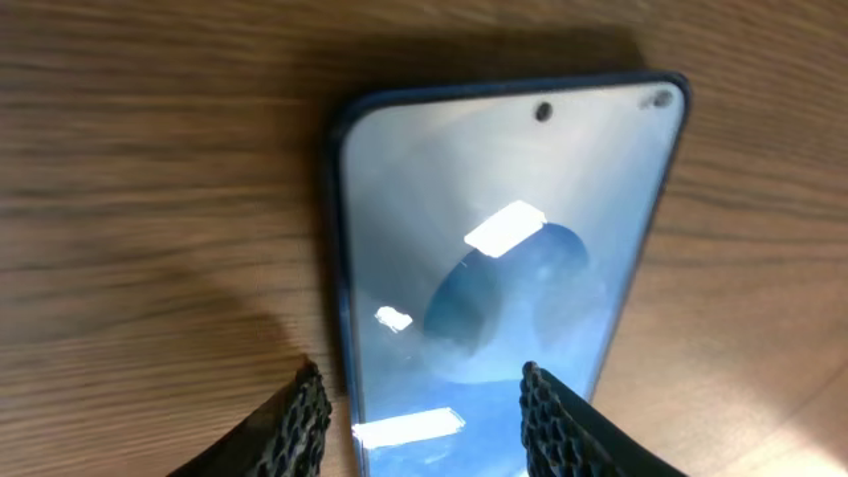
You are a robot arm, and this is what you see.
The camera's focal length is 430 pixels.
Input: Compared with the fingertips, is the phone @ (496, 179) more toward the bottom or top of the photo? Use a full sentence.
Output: The phone @ (496, 179) is nearer the top of the photo than the fingertips.
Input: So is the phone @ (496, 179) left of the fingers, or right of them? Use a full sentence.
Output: In this image, the phone sits on the gripper's right.
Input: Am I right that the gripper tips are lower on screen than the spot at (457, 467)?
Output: No.
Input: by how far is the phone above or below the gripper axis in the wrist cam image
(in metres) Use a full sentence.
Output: Viewed through the wrist-mounted camera, the phone is displaced vertically from the gripper's boresight by 0.047 m up.
